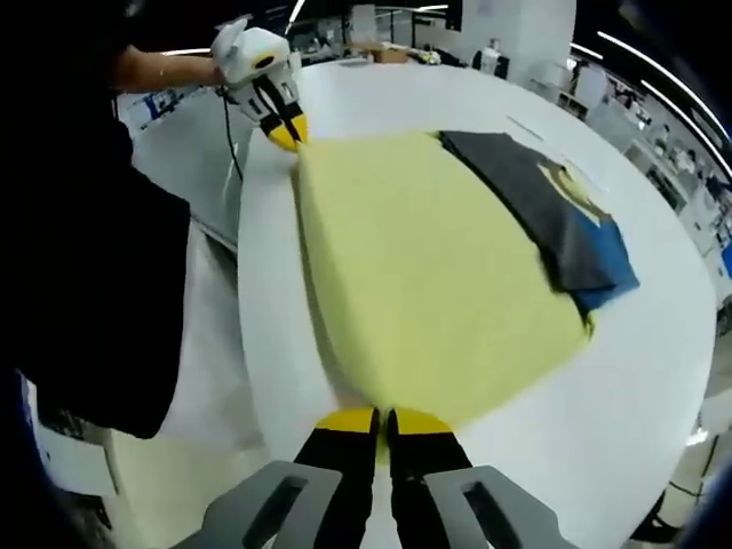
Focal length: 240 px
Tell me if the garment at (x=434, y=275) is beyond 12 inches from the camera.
nope
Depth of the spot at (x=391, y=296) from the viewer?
around 6.7 inches
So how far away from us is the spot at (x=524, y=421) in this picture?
around 5.2 inches
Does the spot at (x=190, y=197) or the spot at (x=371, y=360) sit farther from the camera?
the spot at (x=190, y=197)
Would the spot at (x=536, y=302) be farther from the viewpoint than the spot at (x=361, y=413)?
yep
